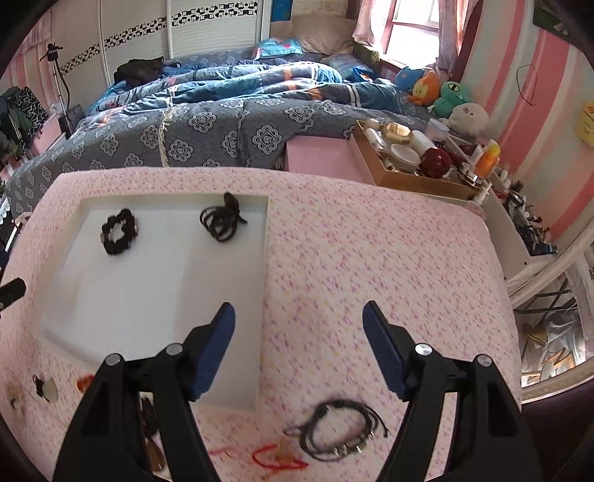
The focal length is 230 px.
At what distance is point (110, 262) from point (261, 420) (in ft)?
0.87

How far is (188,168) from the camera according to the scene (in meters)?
0.35

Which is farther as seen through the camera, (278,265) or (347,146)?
(347,146)

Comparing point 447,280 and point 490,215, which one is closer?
point 447,280

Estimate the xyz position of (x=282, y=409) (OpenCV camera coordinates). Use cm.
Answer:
(-1.4, 15.4, 17.1)

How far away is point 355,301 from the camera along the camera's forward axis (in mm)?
243

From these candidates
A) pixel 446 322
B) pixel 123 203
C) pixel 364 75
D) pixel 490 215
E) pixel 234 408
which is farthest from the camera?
pixel 364 75

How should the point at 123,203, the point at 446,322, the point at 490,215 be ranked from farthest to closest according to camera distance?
1. the point at 490,215
2. the point at 123,203
3. the point at 446,322

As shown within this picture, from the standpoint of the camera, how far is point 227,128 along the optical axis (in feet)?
1.84

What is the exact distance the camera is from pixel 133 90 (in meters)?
1.01

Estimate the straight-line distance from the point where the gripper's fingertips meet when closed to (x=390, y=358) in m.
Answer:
0.06

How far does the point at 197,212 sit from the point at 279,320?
0.589 feet

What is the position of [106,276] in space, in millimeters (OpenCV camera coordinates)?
(-247, 43, 216)

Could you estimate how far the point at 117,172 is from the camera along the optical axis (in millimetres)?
333

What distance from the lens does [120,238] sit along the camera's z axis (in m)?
0.23

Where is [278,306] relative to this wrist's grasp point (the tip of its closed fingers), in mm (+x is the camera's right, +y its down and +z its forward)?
(-21, 29, 103)

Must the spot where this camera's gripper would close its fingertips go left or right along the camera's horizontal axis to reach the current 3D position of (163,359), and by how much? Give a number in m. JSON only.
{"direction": "left", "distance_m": 0.051}

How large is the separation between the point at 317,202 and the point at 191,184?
19.7 cm

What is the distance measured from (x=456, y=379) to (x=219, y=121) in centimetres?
68.1

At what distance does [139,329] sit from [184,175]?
250 mm

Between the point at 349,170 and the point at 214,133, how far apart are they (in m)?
0.39

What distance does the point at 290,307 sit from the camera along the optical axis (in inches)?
9.16

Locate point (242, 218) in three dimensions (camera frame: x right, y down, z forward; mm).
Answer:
(-71, -33, 289)

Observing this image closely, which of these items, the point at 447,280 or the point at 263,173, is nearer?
the point at 447,280

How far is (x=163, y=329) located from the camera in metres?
0.20

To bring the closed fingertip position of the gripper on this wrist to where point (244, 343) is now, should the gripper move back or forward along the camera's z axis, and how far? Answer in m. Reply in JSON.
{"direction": "forward", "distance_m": 0.074}

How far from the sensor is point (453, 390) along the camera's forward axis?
5.8cm
